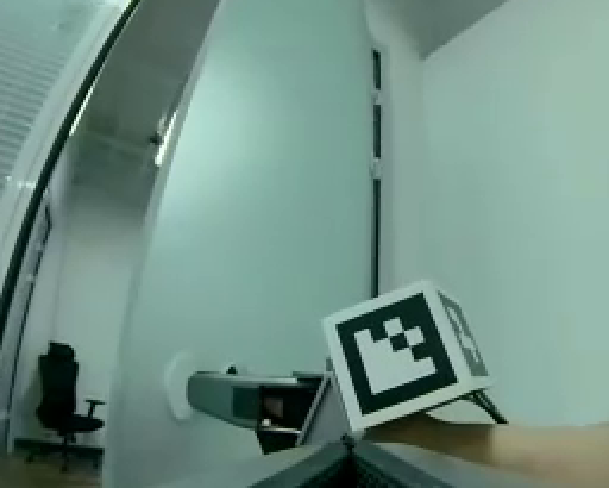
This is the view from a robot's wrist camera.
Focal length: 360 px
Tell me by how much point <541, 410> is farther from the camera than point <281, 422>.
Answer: around 52.9 cm
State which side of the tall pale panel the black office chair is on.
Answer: The black office chair is to the left of the tall pale panel.
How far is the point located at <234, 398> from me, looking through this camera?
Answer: around 21.4 cm
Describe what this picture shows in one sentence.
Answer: A wide-angle view of a pale, green-tinted office interior shows a cube with black-and-white marker patterns in the foreground, a tall pale panel behind it and a black office chair off to the left.
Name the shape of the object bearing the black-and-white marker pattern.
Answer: A cube
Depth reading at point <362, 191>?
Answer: around 107.7 cm
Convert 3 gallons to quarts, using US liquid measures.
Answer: 12 quarts
